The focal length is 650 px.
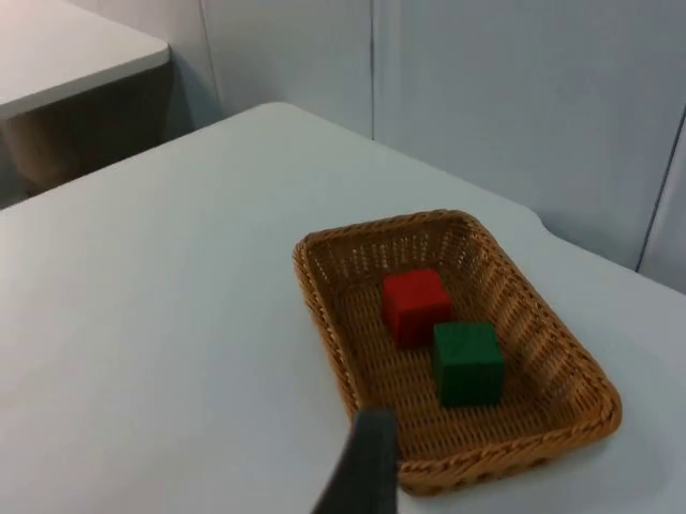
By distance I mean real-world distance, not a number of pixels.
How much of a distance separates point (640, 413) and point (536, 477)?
0.115 metres

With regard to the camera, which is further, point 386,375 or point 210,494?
point 386,375

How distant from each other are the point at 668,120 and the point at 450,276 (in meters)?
0.249

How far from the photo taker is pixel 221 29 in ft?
3.525

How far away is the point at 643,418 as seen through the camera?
0.544 m

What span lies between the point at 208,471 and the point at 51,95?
84.0 cm

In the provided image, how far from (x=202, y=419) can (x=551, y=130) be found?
1.550 ft

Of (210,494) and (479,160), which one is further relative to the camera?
(479,160)

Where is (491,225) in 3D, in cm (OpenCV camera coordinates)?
(17.5, -5.8, 76.5)

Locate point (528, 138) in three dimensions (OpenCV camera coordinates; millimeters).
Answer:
(211, -154, 740)

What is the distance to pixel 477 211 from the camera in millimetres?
787

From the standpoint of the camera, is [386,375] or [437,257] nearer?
[386,375]

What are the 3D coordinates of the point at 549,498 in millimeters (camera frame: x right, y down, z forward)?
(154, 166, 489)

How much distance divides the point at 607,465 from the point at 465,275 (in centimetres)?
22.3

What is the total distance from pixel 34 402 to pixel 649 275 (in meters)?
0.626

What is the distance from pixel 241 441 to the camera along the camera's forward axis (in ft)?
1.757

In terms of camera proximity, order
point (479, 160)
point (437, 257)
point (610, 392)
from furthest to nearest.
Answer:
point (479, 160)
point (437, 257)
point (610, 392)

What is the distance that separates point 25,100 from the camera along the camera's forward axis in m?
1.080

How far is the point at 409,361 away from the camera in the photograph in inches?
23.00

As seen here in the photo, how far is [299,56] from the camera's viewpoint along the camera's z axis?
96.2 cm

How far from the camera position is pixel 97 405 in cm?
56.9

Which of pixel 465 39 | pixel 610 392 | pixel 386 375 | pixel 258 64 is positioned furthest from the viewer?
pixel 258 64

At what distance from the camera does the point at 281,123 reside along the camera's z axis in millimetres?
985
